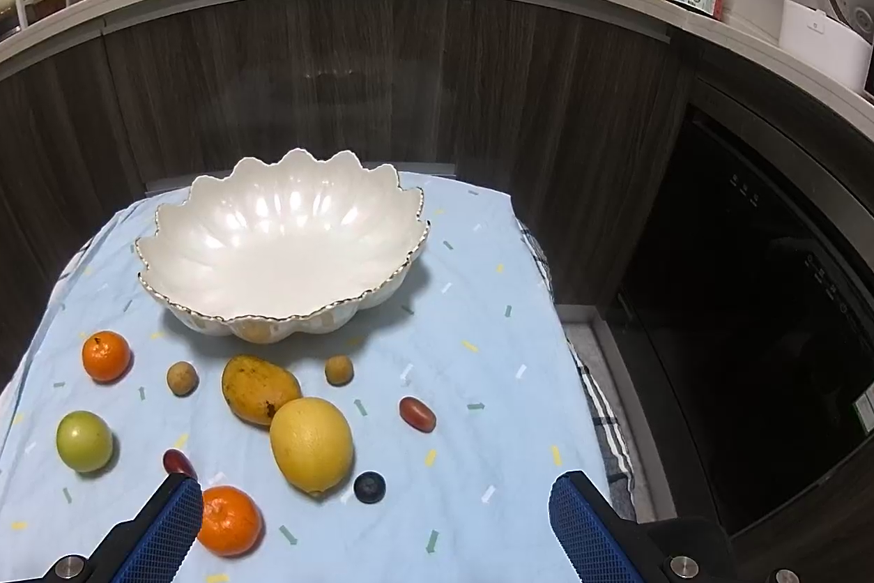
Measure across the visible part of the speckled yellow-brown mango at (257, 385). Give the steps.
True size: about 4.9 cm
Edges: (231, 411), (278, 365)
Apparent size = sqrt((278 - 231)^2 + (411 - 365)^2) = 66 px
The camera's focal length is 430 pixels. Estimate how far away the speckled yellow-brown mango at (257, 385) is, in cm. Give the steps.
Distance = focal length * true size / apparent size = 430 * 4.9 / 66 = 31.9 cm
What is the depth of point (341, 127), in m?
0.635
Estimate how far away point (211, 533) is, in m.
0.230
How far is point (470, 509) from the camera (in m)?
0.268
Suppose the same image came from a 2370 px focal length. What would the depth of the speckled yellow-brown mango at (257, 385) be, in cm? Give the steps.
Distance = focal length * true size / apparent size = 2370 * 4.9 / 66 = 176.0 cm
